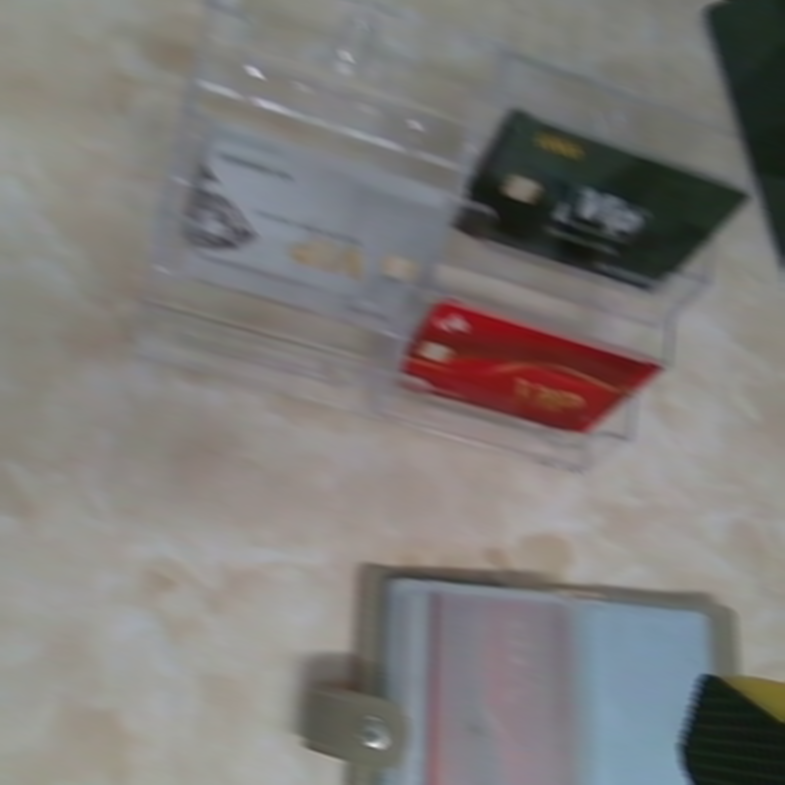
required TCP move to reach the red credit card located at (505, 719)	2.8 inches right; 5.7 inches down; 5.4 inches forward
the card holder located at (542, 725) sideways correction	3.4 inches right
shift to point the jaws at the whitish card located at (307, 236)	0.1 inches left; 0.5 inches up
